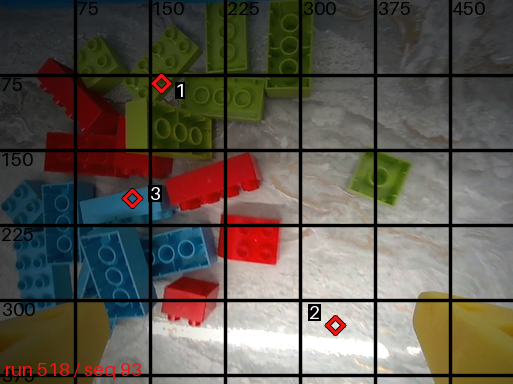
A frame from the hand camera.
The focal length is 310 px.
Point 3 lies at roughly 0.224 meters from the camera.
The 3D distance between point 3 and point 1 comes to 0.094 meters.
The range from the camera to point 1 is 0.246 meters.
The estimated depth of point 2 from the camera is 0.230 meters.
